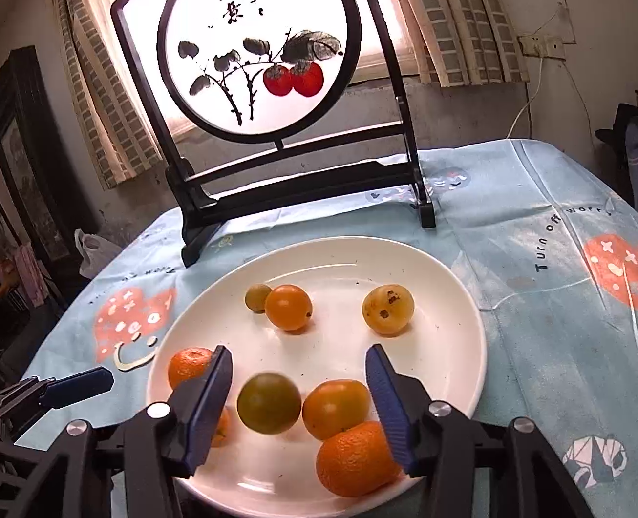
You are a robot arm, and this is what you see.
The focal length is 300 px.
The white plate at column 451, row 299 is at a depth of 20.7 cm.
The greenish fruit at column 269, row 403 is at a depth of 13.3 cm.
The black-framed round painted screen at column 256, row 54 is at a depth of 31.1 cm.
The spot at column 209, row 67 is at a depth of 33.7 cm.
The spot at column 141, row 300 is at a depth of 36.0 cm.
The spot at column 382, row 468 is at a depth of 10.8 cm.
